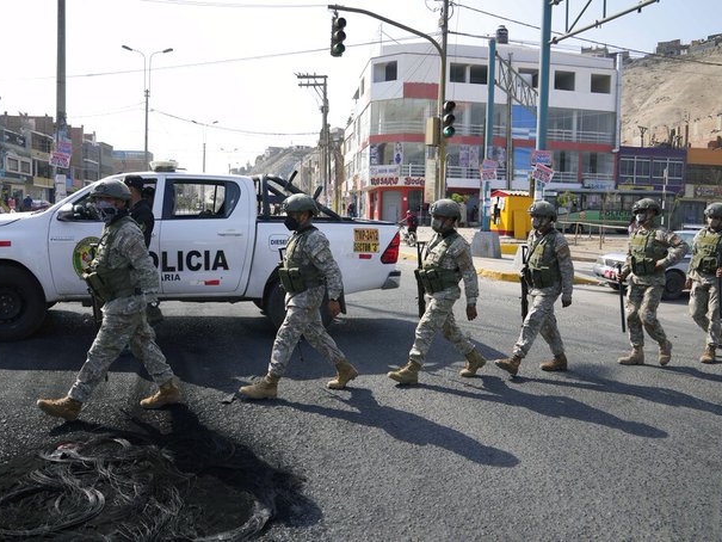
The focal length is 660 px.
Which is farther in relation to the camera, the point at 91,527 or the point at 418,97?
the point at 418,97

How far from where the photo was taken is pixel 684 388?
19.8 ft

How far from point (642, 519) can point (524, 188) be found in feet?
164

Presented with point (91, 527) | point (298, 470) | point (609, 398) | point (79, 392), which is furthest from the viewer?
point (609, 398)

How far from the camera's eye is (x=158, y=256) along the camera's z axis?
23.6ft

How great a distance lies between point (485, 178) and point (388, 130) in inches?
1090

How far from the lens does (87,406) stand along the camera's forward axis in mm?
5030

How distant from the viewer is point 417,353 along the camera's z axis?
5.80 metres

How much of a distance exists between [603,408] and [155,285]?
3.65 m

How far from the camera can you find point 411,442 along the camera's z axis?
4.43m

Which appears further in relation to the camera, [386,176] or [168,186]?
[386,176]

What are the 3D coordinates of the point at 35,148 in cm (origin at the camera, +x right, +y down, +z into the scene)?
(-3654, -1372, 7339)

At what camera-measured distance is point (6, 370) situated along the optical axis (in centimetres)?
594

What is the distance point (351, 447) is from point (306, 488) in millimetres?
691

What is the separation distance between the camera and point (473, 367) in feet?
20.3

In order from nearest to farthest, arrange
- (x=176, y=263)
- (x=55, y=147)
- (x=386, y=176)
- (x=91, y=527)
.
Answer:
1. (x=91, y=527)
2. (x=176, y=263)
3. (x=55, y=147)
4. (x=386, y=176)

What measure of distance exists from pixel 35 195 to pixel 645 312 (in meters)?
76.1

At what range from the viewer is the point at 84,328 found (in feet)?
25.7

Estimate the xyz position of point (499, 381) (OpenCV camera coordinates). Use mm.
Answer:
(1286, 1025, 6123)

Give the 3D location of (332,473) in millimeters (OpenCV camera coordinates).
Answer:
(-170, 1198, 3895)

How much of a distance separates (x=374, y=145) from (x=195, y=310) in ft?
137

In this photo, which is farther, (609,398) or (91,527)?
(609,398)

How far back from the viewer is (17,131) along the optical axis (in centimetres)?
6970
